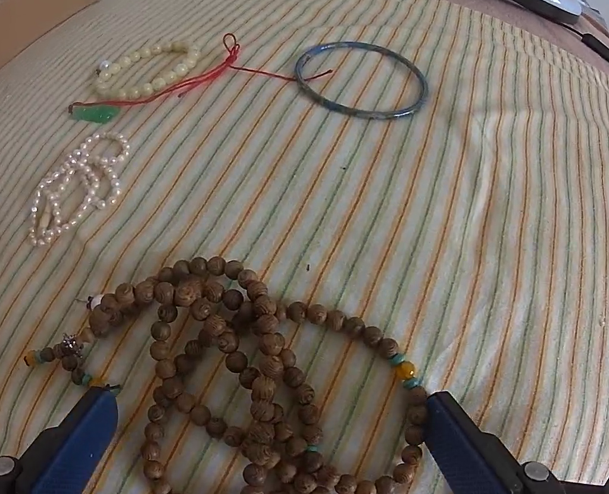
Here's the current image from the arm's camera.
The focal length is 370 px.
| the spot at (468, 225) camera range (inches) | 5.5 |
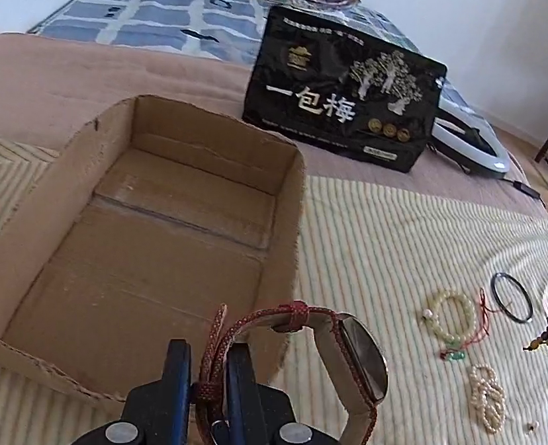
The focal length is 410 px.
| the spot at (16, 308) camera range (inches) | 8.9 |
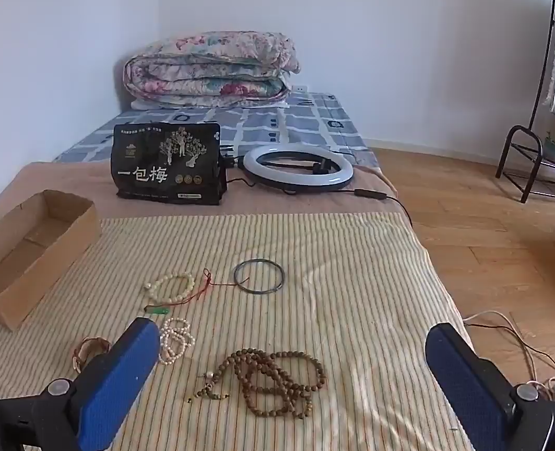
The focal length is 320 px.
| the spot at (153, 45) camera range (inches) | 44.2 |
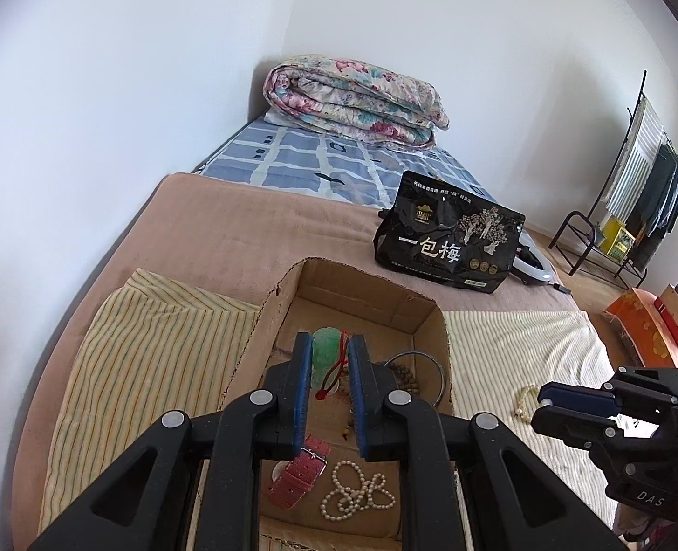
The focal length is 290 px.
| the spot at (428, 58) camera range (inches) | 46.0 |
